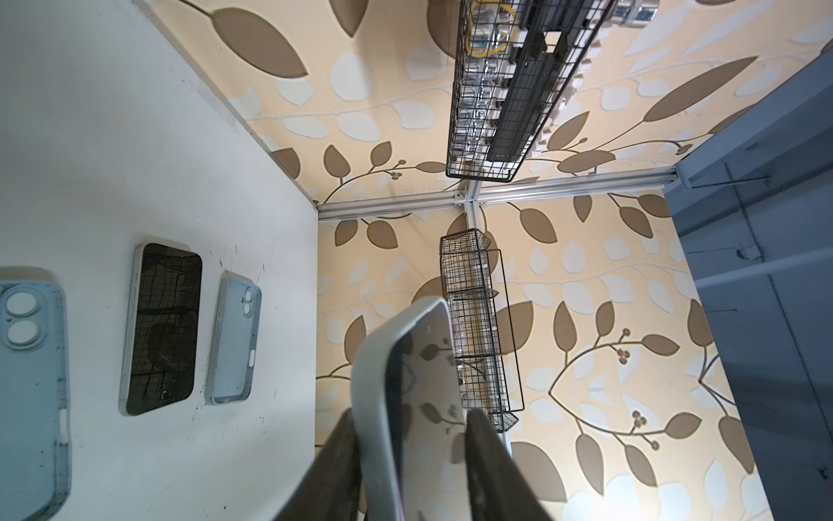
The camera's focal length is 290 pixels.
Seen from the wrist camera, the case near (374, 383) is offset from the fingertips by 0.011 metres to the left.
